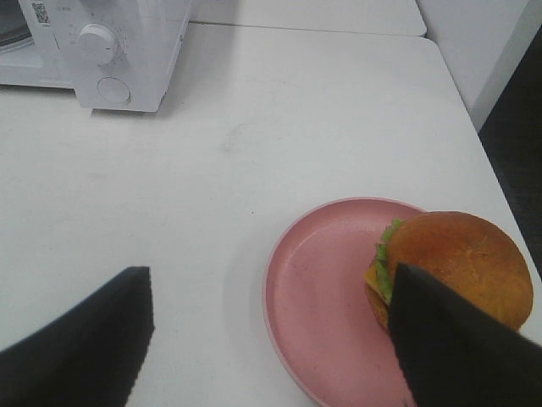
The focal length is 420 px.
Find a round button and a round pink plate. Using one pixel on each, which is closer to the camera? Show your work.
Round button: pixel (113, 88), depth ~ 48.7 cm
Round pink plate: pixel (318, 287), depth ~ 37.6 cm
Depths: 37.6 < 48.7
Closer to the camera: round pink plate
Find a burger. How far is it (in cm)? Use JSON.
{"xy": [453, 266], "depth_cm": 26.9}
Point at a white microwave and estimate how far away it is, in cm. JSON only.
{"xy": [127, 52], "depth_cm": 45.1}
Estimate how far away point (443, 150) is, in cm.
51.5
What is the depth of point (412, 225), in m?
0.315
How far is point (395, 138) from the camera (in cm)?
52.6
